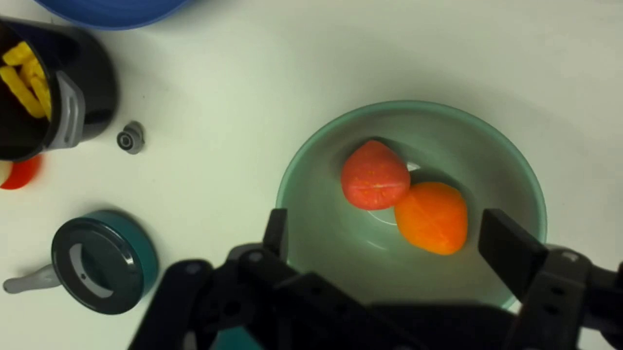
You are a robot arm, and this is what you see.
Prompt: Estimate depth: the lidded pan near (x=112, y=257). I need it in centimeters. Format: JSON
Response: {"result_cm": 35.8}

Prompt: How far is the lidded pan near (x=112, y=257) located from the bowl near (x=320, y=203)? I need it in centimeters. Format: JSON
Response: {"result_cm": 22.6}

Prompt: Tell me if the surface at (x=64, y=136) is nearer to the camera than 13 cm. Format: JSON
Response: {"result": false}

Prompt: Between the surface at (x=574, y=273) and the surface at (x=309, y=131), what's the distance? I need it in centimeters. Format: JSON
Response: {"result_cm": 23.7}

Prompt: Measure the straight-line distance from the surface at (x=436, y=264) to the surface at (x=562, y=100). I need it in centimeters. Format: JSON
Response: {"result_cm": 15.8}

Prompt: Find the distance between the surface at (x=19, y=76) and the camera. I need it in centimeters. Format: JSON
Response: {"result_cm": 33.7}

